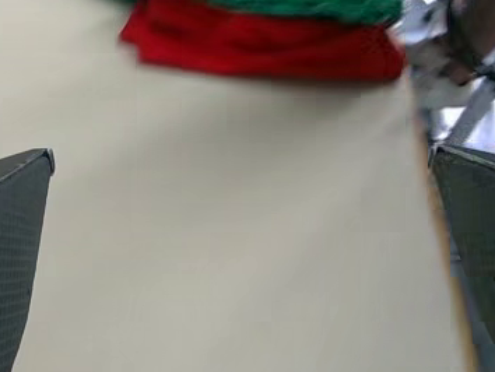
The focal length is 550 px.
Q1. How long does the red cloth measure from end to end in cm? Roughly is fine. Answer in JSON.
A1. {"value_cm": 19}

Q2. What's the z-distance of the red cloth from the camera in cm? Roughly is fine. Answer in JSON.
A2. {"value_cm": 36}

